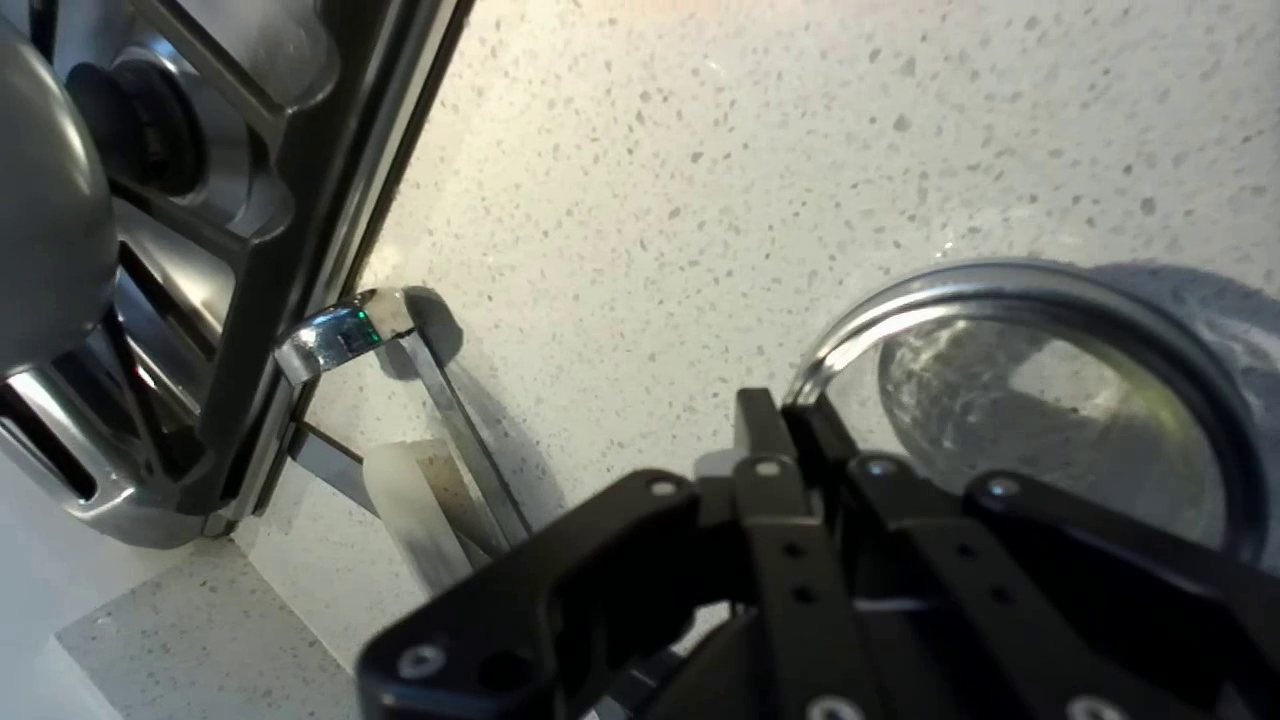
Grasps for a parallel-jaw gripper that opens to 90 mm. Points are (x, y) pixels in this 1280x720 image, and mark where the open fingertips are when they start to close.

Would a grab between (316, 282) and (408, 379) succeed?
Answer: Yes

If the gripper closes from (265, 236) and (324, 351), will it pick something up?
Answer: No

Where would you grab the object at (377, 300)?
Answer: [[336, 276], [390, 371]]

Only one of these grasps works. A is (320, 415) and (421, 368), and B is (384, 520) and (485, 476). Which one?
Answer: B

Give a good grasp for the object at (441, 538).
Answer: [[377, 429], [480, 567]]

